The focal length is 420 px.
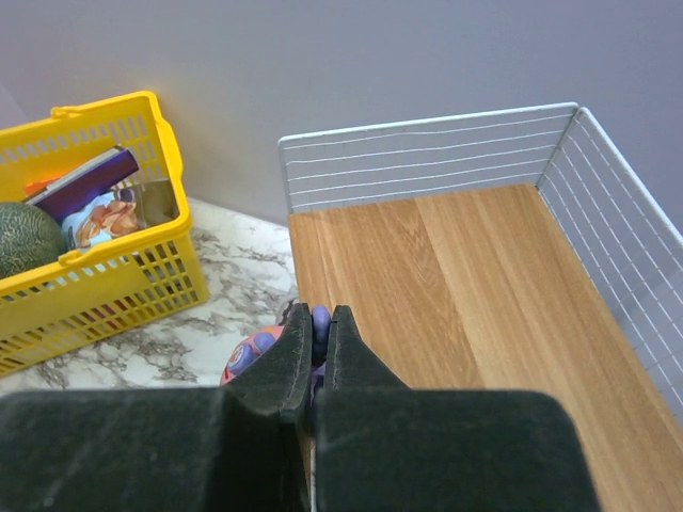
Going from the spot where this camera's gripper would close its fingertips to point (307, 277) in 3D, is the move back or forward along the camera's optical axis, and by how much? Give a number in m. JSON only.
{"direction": "forward", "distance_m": 0.125}

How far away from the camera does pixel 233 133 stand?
0.694 metres

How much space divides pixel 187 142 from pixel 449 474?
81.5 cm

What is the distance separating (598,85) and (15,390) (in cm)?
90.0

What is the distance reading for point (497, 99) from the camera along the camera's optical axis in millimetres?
478

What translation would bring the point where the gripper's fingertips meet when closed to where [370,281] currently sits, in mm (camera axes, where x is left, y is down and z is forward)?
(-23, -5, 124)

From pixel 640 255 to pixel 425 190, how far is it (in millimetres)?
141

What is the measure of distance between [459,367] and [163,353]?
0.582 m

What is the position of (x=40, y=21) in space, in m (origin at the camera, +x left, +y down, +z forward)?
(0.483, -0.375, 0.659)

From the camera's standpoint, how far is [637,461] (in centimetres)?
21.3

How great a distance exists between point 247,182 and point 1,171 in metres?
0.395

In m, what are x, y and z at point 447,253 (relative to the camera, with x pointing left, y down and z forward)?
(-0.070, -0.003, 0.286)

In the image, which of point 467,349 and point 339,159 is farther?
point 339,159

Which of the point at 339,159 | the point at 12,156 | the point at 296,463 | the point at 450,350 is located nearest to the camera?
the point at 296,463

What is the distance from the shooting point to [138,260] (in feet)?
1.891

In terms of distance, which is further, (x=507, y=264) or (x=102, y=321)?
(x=102, y=321)

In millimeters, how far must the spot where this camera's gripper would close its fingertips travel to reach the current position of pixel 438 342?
121

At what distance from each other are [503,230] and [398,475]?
29.1cm

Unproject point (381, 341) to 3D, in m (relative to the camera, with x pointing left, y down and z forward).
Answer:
(-0.022, 0.050, 0.249)

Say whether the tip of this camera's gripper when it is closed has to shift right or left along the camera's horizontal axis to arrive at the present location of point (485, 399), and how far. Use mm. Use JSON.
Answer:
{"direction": "right", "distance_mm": 17}

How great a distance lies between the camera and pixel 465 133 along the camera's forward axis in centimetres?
27.4

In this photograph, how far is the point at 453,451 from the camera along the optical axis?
0.031 metres

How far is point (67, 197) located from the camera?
65.5 cm

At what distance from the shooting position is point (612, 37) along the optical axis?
391mm

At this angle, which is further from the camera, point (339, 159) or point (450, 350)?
point (339, 159)

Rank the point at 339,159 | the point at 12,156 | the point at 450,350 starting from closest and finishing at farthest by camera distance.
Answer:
1. the point at 450,350
2. the point at 339,159
3. the point at 12,156

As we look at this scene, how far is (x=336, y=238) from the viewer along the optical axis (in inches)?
11.48
